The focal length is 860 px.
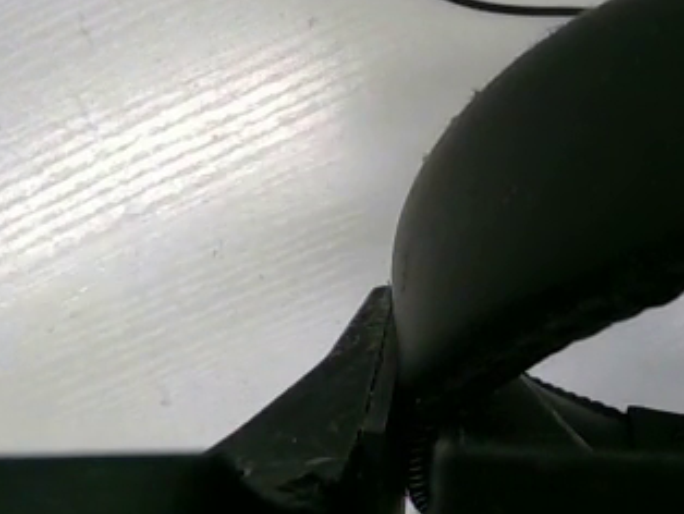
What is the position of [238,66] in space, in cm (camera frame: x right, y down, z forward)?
(-3.6, -6.8, 30.8)

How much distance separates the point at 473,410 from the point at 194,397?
24.9 cm

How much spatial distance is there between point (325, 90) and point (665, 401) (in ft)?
0.581

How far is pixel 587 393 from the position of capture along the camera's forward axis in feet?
1.064

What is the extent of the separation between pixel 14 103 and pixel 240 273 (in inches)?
3.82

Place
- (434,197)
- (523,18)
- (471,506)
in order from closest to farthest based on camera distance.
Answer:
(471,506) < (434,197) < (523,18)

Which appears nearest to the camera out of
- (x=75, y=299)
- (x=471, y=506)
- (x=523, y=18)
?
(x=471, y=506)

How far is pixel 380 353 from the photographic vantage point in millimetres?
113

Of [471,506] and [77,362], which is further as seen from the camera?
[77,362]

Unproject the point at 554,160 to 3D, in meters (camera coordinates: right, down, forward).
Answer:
(0.020, -0.009, 0.078)

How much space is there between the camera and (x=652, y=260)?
0.068 m

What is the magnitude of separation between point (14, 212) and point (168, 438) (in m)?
0.098

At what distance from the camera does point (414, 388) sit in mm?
95

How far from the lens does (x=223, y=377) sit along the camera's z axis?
0.328m

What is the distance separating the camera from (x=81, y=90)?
12.27 inches

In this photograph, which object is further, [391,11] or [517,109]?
[391,11]

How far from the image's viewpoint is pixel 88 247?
1.054 ft

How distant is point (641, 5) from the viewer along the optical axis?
3.04 inches

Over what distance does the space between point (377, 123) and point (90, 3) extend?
10.7 cm

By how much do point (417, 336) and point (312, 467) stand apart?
2.1cm

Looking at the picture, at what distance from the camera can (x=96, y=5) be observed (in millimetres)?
307

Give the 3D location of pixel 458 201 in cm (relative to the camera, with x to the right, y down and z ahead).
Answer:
(1.2, -0.6, 8.9)

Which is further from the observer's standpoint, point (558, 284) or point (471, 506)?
point (558, 284)
